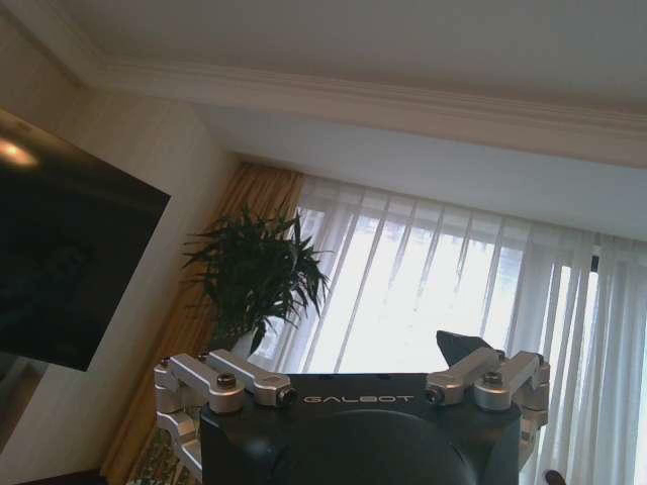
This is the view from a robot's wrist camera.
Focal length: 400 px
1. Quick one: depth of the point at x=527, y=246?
252.3 centimetres
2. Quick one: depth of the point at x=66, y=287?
178.9 centimetres
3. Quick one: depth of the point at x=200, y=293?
264.7 centimetres
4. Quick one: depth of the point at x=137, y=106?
239.4 centimetres
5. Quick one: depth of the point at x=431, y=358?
237.6 centimetres
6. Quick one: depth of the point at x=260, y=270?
190.2 centimetres
